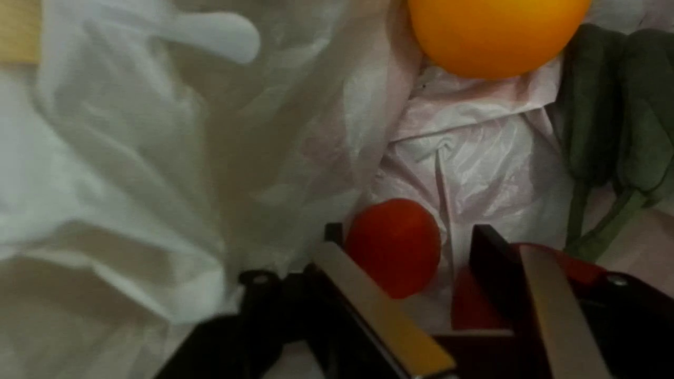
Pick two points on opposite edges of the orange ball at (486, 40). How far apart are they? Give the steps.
Real size: about 6.1 cm
Edge pixels: (416, 40), (569, 40)
Size in pixels = 569 - 416 = 153 px
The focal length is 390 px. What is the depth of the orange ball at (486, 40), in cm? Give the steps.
Distance from the camera = focal length * real size / size in pixels = 390 * 6.1 / 153 = 15.5 cm
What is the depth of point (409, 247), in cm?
17.2
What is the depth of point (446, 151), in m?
0.197
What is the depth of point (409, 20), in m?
0.181
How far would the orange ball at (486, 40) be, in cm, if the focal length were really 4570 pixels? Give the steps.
Distance from the camera = focal length * real size / size in pixels = 4570 * 6.1 / 153 = 182.2 cm
